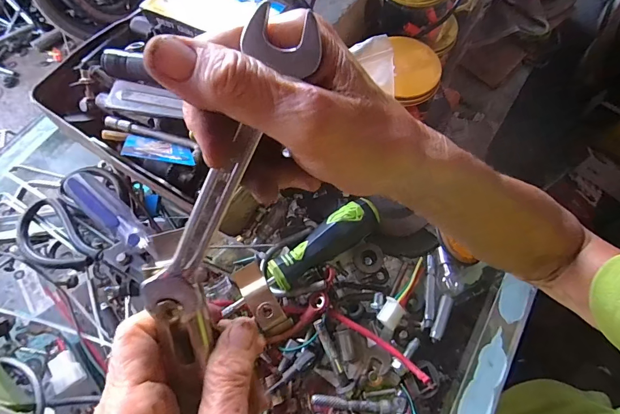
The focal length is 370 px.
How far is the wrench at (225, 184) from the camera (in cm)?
15.6
